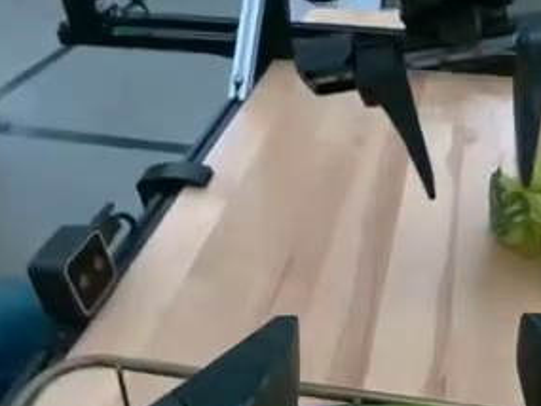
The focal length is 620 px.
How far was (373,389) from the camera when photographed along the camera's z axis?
348 mm

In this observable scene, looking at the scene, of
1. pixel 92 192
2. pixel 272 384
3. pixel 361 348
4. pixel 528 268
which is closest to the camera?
pixel 272 384

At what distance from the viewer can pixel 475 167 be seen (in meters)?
0.527

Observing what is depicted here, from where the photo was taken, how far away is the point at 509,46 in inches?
13.07

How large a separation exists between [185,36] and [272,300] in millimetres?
457

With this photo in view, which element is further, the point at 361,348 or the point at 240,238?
the point at 240,238

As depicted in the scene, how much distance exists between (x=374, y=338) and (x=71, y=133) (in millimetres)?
2150

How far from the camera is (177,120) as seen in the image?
2.387 m

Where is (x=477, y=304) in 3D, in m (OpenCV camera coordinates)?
(0.139, 0.068, 0.394)

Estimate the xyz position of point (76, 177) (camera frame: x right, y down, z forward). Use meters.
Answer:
(-0.626, -0.081, 2.113)

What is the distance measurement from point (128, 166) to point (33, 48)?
1.241 metres

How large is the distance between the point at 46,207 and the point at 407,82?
71.62 inches

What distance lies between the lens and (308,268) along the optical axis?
439 millimetres

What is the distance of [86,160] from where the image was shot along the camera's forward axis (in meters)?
2.198

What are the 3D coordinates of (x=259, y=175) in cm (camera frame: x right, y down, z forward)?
(-0.8, -2.4, 54.1)

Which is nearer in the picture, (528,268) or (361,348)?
(361,348)

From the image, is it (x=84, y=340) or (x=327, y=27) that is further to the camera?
(x=327, y=27)

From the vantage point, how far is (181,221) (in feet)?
1.633

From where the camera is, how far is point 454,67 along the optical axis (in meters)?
0.682

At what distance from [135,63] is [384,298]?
260.9 cm

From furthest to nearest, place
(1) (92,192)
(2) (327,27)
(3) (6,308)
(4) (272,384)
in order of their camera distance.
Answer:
(1) (92,192), (2) (327,27), (3) (6,308), (4) (272,384)

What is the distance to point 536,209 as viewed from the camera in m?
0.404

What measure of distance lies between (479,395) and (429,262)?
0.117 m
